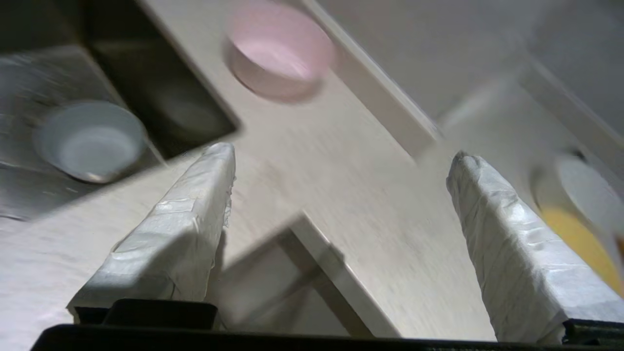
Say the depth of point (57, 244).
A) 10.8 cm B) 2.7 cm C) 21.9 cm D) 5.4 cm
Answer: C
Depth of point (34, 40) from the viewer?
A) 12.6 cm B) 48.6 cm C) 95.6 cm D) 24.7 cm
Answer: B
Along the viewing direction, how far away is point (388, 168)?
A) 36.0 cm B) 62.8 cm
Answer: A
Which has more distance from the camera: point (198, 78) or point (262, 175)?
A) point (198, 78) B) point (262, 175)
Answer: A
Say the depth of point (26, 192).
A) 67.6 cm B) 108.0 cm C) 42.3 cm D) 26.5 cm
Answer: C
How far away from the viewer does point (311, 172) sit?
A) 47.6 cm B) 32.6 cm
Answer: B
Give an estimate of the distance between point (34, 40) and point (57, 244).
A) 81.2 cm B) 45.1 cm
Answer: B
